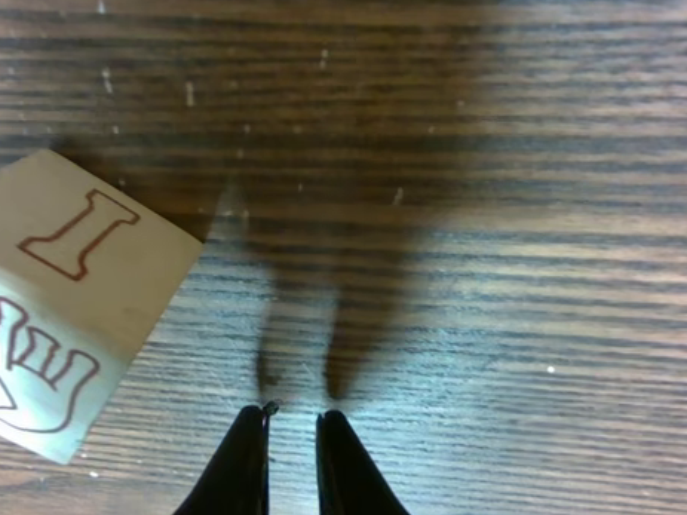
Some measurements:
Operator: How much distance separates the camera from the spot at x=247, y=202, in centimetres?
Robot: 7.9
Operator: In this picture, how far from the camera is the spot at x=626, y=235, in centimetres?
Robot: 7.9
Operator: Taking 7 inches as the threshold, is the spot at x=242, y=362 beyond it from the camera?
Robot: no
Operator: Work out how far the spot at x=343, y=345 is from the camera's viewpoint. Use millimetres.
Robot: 93
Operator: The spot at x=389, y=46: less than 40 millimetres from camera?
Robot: no
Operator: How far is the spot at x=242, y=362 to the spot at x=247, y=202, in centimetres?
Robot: 3.5
